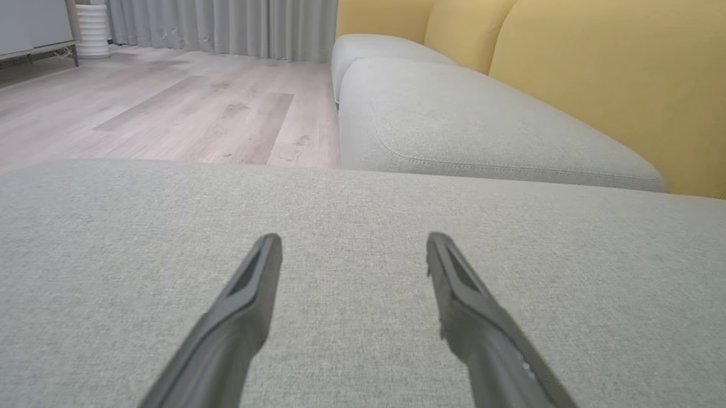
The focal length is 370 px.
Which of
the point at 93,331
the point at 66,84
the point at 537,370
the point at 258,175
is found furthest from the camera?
the point at 66,84

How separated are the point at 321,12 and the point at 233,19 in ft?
2.599

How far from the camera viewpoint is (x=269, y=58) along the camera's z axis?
3.400m

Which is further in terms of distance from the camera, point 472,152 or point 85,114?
point 85,114

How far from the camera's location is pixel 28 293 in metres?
0.200

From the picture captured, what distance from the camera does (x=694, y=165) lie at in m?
0.663

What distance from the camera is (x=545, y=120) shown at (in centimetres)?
77.6

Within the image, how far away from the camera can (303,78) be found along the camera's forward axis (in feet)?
9.034

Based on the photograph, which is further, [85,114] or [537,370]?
[85,114]

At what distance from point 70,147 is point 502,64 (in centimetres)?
163.0

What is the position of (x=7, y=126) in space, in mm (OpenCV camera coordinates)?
(-1384, -303, 1341)

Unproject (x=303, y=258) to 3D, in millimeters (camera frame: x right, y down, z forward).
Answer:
(-41, 37, 248)

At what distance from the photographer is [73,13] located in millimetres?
2234

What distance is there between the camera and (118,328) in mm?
184

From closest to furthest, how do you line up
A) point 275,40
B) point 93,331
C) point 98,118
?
point 93,331, point 98,118, point 275,40

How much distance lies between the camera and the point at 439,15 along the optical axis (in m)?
2.333

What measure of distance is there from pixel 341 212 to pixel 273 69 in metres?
2.934

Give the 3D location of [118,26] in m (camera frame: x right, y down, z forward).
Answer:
(-2.208, -1.606, 3.216)

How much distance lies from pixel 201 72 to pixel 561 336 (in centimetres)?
288.3

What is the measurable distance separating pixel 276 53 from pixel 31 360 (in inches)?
144.74

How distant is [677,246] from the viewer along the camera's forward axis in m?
0.318

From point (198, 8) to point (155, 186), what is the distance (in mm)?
3601

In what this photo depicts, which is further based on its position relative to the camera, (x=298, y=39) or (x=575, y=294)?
(x=298, y=39)
